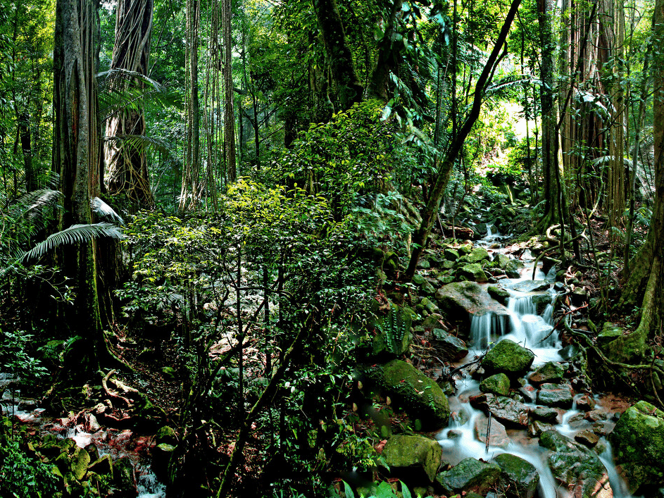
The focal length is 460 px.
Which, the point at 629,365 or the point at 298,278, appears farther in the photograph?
the point at 629,365

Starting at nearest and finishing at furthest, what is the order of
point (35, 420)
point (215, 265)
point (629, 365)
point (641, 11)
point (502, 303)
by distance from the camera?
point (215, 265) → point (35, 420) → point (629, 365) → point (502, 303) → point (641, 11)

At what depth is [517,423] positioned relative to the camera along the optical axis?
17.6ft

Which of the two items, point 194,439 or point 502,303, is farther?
point 502,303

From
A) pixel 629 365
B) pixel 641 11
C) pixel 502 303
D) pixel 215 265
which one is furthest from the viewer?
pixel 641 11

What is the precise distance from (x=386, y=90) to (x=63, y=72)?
13.1 feet

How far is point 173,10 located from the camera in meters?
11.4

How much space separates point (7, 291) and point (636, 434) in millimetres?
7831

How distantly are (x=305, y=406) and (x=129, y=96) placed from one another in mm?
5339

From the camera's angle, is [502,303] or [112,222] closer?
[112,222]

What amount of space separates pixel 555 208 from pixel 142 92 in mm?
8536

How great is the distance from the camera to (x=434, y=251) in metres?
9.42

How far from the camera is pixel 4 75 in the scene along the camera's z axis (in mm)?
3777

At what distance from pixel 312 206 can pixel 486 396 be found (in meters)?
3.50

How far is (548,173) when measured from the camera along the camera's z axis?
407 inches

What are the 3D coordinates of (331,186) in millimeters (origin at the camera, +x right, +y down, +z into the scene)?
(-8, -693, 5035)

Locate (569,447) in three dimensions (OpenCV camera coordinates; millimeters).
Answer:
(2537, 2123, 4871)

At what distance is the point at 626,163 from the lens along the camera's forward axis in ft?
28.9

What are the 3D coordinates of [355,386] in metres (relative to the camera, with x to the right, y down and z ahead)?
(0.28, 1.58, 5.25)

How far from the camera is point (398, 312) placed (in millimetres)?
5704

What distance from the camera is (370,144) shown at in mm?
4891

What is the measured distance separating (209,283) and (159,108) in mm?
5741

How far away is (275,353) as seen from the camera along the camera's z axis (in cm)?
392
